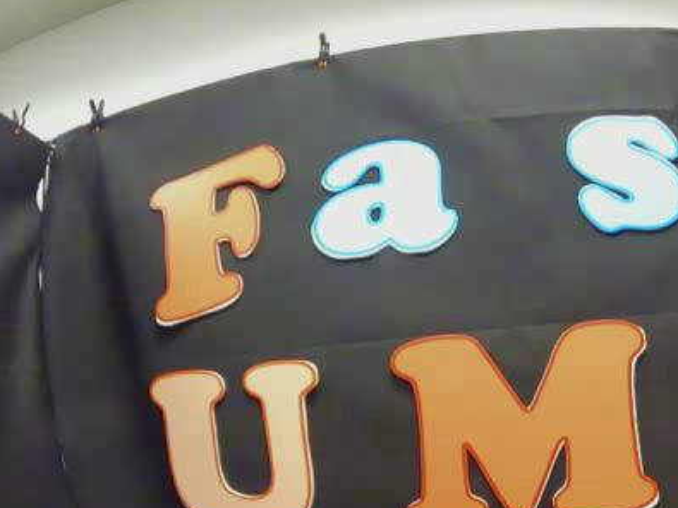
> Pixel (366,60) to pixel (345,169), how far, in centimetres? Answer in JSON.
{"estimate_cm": 29.5}
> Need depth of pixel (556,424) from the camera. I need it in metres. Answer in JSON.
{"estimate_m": 0.651}
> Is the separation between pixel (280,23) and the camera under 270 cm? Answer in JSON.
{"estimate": true}
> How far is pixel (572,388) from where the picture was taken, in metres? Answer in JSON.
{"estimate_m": 0.662}
